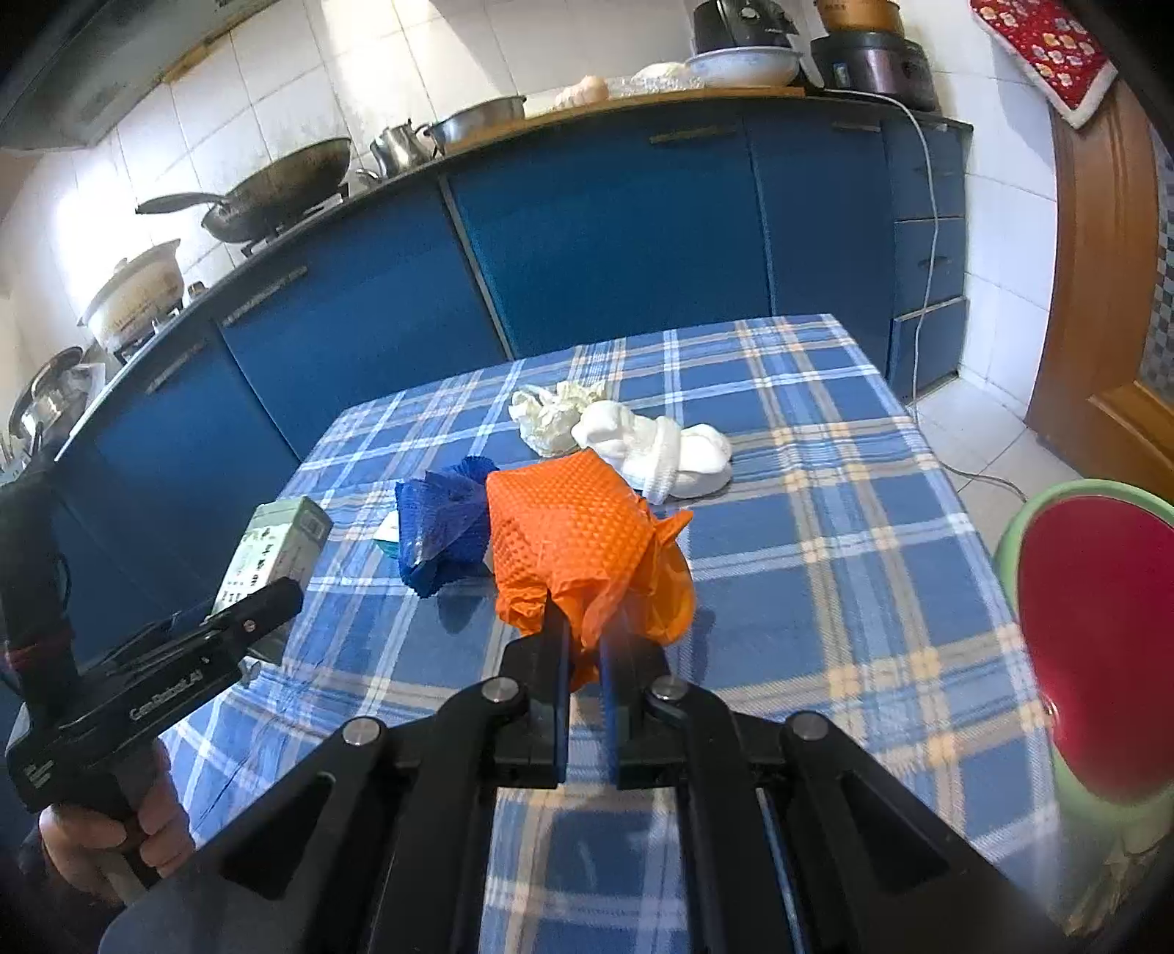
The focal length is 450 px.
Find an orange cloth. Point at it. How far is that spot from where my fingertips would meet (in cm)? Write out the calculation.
Where the fingertips would meet: pixel (585, 609), depth ≈ 12.9 cm
Orange cloth: pixel (572, 534), depth ≈ 11.8 cm
Ahead = object depth - fingertip depth = 11.8 - 12.9 = -1.1 cm
Right of the fingertips ≈ -0.4 cm
Down from the fingertips ≈ -2.4 cm
Total distance = √(ahead² + right² + down²) = √((-1.1)² + (-0.4)² + (-2.4)²) = 2.7 cm
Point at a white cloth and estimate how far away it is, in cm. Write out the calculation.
Pixel: (666, 461)
Edges: (574, 437), (730, 477)
Size in the image = √((730 - 574)² + (477 - 437)²) = 161 px
True size ≈ 8.6 cm
Distance from the camera = focal length · true size / size in the image = 450 · 8.6 / 161 = 24.0 cm
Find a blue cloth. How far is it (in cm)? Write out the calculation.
Pixel: (442, 508)
Edges: (445, 467), (449, 582)
Size in the image = √((449 - 445)² + (582 - 467)²) = 115 px
True size ≈ 5.9 cm
Distance from the camera = focal length · true size / size in the image = 450 · 5.9 / 115 = 23.1 cm
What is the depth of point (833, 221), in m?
0.642
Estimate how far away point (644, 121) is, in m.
0.478
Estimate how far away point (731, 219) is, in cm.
60.2
